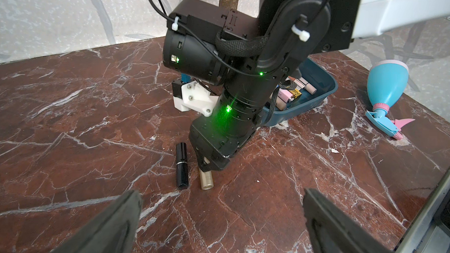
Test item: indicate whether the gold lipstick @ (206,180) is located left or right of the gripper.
Left, no doubt.
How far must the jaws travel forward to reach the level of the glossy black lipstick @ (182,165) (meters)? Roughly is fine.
Approximately 0.15 m.
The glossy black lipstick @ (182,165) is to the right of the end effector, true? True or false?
false
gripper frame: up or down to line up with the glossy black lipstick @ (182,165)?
Shift down.
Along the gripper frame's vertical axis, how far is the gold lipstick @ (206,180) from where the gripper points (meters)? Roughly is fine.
You'd move 0.15 m down.
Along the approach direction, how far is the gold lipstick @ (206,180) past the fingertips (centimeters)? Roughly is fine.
The gold lipstick @ (206,180): 14 cm.
